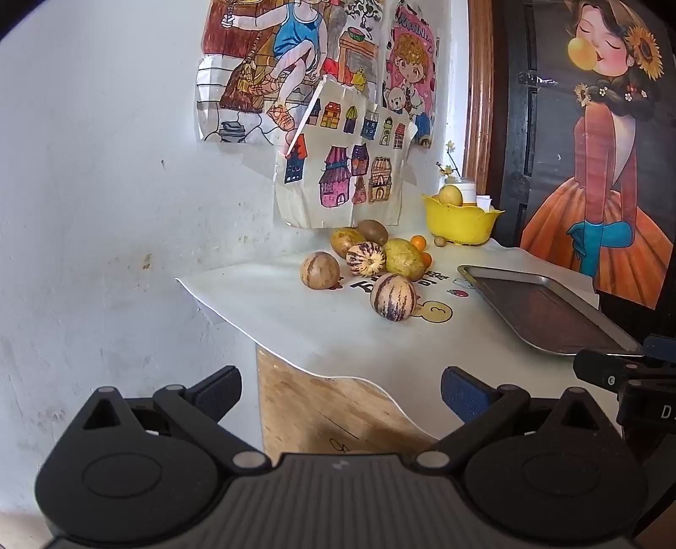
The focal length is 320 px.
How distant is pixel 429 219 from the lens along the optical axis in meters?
0.75

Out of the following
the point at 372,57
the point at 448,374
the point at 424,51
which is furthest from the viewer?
the point at 424,51

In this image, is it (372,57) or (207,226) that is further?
(372,57)

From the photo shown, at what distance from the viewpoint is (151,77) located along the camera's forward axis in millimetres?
250

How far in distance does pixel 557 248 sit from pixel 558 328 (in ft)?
2.42

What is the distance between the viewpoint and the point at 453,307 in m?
0.38

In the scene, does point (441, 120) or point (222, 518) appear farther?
point (441, 120)

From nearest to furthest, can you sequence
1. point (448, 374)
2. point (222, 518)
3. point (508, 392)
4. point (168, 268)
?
point (222, 518)
point (508, 392)
point (448, 374)
point (168, 268)

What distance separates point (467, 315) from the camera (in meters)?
0.35

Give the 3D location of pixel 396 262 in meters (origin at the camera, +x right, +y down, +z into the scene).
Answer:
(0.077, -0.044, 0.429)

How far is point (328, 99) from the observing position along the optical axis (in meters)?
0.45

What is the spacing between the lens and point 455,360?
262 mm

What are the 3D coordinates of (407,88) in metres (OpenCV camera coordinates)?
(0.157, -0.483, 0.613)

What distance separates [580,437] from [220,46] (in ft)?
1.55

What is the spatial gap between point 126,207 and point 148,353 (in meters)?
0.20

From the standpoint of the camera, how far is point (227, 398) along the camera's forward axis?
0.381ft

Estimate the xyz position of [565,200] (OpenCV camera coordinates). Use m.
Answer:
(0.745, -0.309, 0.811)

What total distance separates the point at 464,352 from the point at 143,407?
0.27 meters

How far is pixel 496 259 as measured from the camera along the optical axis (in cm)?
64.1

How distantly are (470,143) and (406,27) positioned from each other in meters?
0.37

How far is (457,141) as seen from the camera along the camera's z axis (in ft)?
2.57

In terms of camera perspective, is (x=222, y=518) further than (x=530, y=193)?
No

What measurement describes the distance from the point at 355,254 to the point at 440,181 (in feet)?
1.79
